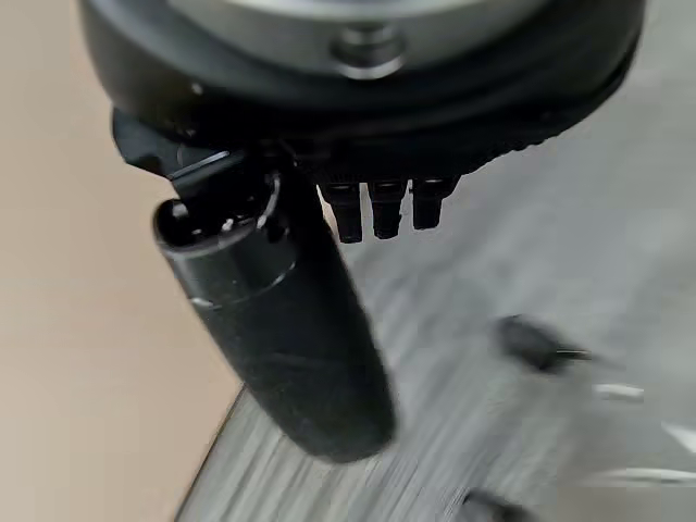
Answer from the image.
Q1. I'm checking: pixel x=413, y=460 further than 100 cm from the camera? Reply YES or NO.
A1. NO

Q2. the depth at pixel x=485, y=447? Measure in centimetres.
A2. I'd say 56.8 cm.

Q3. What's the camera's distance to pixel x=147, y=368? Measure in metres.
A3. It's roughly 0.602 m from the lens.

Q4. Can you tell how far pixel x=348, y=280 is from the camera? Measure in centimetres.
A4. 7.8 cm.

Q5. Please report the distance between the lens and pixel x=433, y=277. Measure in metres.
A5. Roughly 0.648 m from the viewpoint.

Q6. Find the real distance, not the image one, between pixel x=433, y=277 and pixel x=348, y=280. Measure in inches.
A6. My estimate is 23.5 in.

